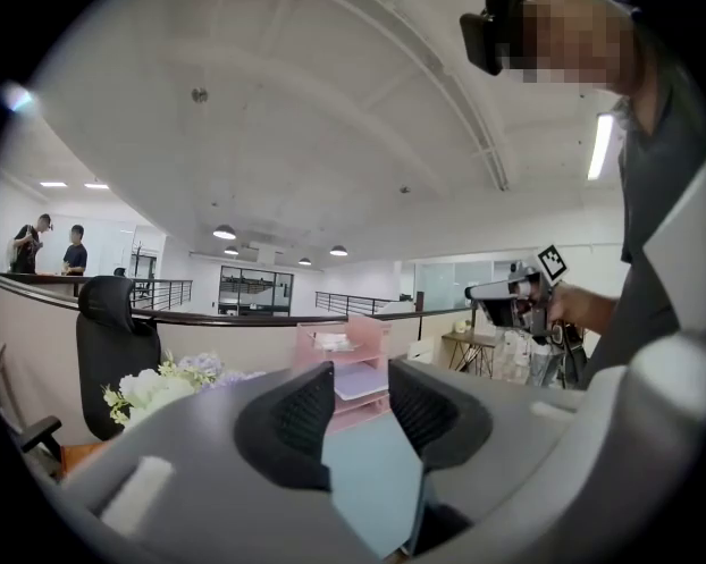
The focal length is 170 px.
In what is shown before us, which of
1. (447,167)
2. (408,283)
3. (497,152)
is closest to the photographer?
(497,152)

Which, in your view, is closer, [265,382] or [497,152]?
[265,382]

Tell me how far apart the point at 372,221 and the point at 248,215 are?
12.830 ft

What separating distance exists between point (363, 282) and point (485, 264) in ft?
13.050

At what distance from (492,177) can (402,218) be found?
8.112ft

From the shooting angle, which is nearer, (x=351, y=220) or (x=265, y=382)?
(x=265, y=382)

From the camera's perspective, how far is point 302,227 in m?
5.607

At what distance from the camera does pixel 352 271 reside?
20.503 feet

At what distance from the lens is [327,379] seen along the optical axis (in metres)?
0.089

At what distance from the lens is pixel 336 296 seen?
21.007 ft

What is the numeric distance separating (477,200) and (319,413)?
4486 mm

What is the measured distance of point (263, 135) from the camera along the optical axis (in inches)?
86.12

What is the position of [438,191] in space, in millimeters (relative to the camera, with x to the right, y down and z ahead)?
(1967, -2101, 3394)

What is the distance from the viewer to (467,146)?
2.051m

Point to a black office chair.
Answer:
[112,348]

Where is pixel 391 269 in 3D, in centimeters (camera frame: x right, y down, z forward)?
(121.0, -39.8, 533.4)

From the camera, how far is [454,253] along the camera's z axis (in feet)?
11.538

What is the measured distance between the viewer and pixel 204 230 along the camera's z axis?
436.0cm
